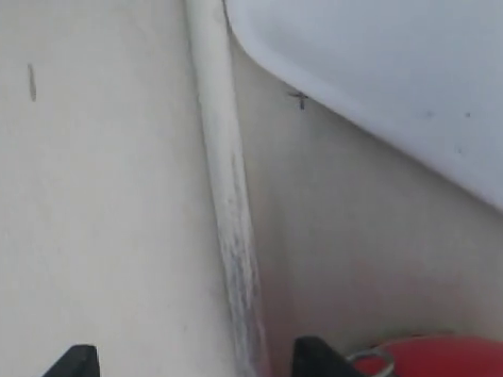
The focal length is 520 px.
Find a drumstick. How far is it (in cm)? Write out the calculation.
Pixel: (229, 223)
Opposite edges: (215, 214), (249, 210)
Span in pixels = √((249 - 215)² + (214 - 210)²) = 34 px
Physical span ≈ 1.4 cm
Depth = focal length × physical span / span in pixels = 520 × 1.4 / 34 = 21.4 cm
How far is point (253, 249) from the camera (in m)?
0.22
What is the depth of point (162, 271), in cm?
22.4
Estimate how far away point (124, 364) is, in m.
0.23
